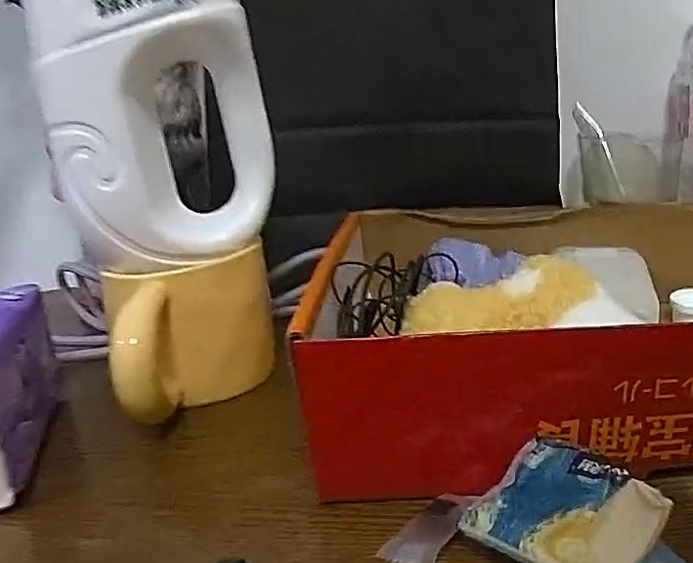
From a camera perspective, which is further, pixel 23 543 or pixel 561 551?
pixel 23 543

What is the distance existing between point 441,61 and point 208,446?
0.988 feet

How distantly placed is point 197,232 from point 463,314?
5.87 inches

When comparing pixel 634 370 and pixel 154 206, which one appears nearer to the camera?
pixel 634 370

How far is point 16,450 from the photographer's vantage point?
1.025 feet

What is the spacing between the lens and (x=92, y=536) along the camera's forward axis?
0.277m

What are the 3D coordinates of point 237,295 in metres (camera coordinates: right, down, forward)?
(-0.058, 0.007, 0.382)

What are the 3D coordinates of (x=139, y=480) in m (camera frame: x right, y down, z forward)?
(-0.097, 0.087, 0.317)

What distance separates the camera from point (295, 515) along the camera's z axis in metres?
0.277

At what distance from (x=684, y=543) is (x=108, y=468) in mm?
257

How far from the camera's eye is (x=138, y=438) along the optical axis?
1.168 ft

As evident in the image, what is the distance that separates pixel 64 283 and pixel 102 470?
0.844 feet

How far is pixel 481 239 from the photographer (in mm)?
466

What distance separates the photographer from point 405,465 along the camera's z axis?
271mm

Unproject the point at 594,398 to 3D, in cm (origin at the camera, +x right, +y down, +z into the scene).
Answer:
(9.0, 4.2, 25.3)

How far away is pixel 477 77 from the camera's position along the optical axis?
48.4cm

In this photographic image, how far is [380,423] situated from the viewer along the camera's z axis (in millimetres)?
266

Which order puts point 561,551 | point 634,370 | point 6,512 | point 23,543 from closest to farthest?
point 561,551 → point 634,370 → point 23,543 → point 6,512

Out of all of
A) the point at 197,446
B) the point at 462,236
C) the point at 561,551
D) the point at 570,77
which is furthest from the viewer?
the point at 570,77

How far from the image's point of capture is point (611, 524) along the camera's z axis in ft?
0.699

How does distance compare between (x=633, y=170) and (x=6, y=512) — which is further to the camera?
(x=633, y=170)

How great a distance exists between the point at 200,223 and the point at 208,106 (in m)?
0.168

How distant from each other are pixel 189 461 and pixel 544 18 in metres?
0.356
